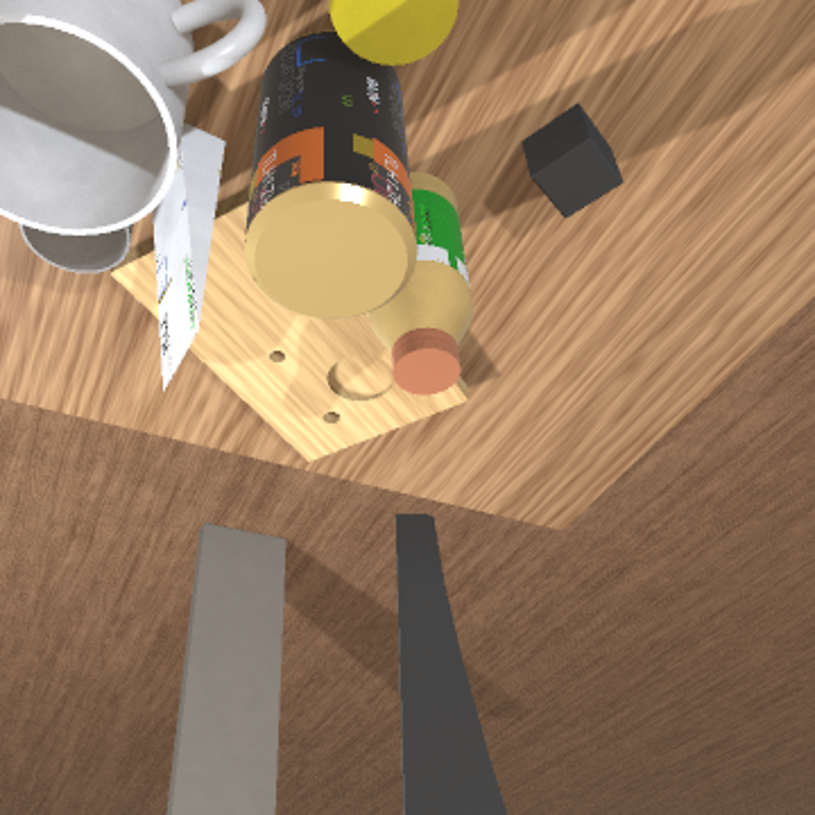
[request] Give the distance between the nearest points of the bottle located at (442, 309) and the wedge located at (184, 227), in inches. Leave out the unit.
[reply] 3.0
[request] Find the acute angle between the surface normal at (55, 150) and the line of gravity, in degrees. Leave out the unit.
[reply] 89
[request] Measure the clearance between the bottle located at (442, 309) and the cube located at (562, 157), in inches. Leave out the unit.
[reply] 1.7
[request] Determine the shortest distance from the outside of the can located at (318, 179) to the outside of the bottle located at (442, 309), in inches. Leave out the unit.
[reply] 0.8
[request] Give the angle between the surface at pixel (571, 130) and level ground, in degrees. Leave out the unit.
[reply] 90
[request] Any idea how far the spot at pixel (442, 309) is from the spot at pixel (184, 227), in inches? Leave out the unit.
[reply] 4.7
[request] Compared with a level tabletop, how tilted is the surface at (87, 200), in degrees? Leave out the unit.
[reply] 89
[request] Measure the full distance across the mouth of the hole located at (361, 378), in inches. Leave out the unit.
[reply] 1.6
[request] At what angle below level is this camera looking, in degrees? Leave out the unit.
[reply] 41
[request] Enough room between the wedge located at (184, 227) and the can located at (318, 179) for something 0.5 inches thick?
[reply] yes
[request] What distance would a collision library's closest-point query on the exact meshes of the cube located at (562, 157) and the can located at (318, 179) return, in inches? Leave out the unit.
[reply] 2.5
